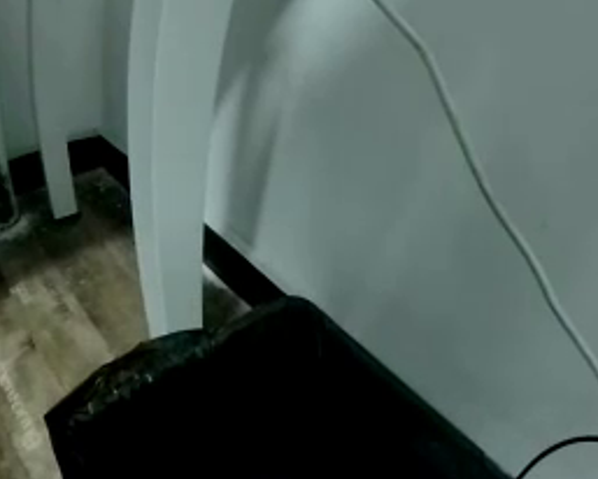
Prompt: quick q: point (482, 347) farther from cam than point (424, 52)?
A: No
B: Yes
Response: B

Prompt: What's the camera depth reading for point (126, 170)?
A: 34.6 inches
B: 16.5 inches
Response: A

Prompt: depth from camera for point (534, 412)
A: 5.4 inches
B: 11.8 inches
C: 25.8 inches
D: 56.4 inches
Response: B

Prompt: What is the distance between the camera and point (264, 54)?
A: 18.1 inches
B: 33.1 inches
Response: A

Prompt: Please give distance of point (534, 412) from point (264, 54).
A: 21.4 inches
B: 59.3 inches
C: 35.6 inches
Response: A

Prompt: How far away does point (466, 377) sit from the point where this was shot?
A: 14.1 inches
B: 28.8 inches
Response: A

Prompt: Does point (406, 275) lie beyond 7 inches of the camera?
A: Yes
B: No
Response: A

